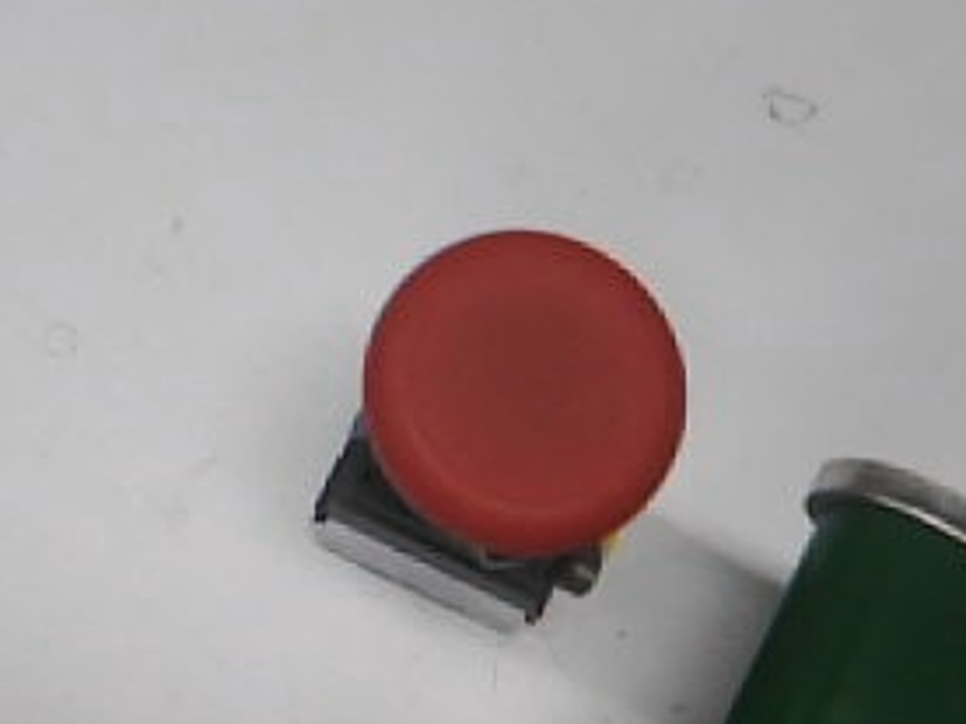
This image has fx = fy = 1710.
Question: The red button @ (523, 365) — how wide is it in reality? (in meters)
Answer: 0.04 m

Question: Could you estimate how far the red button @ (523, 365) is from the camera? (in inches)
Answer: 8 in

